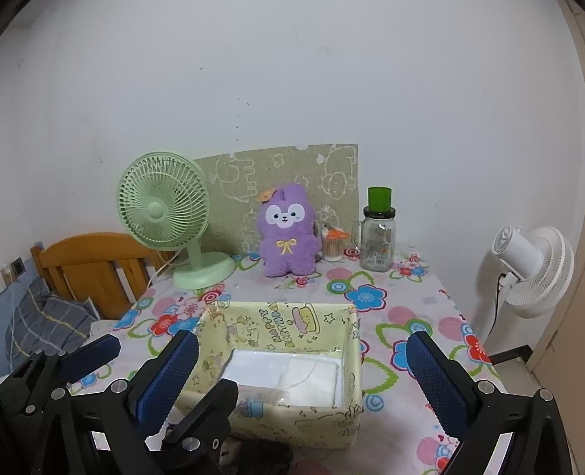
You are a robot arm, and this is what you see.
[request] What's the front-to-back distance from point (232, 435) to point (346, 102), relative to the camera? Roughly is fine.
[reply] approximately 0.34 metres
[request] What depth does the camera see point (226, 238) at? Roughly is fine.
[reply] approximately 0.71 metres
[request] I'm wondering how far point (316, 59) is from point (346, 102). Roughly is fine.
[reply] approximately 0.14 metres
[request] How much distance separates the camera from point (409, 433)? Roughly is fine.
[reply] approximately 0.20 metres
